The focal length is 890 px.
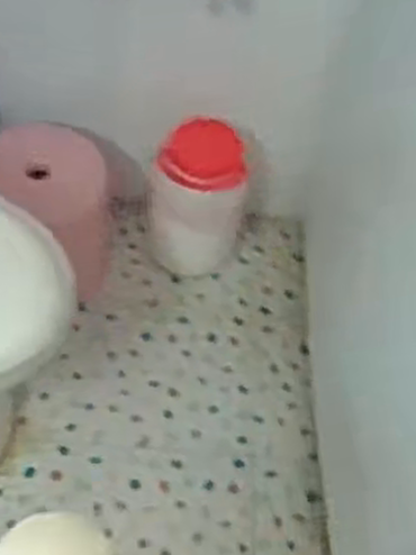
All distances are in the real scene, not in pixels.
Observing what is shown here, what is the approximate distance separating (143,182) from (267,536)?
0.66m

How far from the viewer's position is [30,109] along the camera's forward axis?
1592 mm

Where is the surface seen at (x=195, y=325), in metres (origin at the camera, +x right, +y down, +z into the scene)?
(-0.024, 0.091, 1.673)

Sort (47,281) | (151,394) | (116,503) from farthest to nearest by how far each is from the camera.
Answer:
1. (151,394)
2. (116,503)
3. (47,281)

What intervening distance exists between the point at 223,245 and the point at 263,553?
56.7 cm

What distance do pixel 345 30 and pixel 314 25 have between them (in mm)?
58

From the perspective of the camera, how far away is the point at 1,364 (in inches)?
47.99

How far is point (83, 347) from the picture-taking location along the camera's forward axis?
1610mm

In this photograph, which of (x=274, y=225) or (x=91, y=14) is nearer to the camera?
(x=91, y=14)

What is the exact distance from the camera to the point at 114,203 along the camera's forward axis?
166.7 centimetres

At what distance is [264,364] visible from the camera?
5.423ft

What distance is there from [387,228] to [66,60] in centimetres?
63.5

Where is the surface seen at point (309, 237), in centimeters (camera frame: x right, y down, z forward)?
(19.1, -7.3, 168.7)

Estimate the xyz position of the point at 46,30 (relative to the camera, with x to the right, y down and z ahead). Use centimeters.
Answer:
(-27.4, -41.6, 153.4)

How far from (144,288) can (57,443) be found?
1.140 ft

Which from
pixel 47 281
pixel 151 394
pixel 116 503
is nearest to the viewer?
pixel 47 281

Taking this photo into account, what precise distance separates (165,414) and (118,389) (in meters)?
0.10

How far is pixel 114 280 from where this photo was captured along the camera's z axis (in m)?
1.68

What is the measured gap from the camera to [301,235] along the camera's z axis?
1.69 meters

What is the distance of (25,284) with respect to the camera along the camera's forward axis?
1217mm

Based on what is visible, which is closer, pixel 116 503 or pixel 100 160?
pixel 116 503

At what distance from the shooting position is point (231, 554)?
1.41 metres
